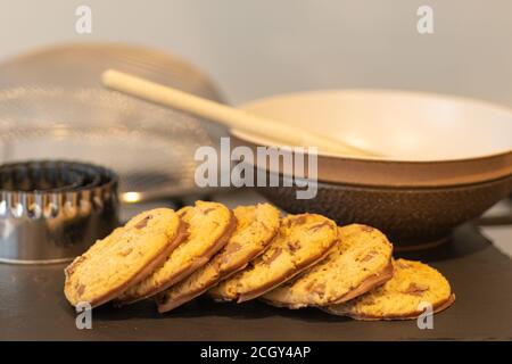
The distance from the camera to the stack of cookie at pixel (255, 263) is 75.6cm.
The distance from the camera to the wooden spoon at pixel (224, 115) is 87.7cm.
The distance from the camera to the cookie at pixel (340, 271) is 75.0cm.
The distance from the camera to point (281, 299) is 75.8cm.
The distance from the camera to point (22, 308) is 76.6cm.
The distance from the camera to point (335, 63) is 112.0cm.
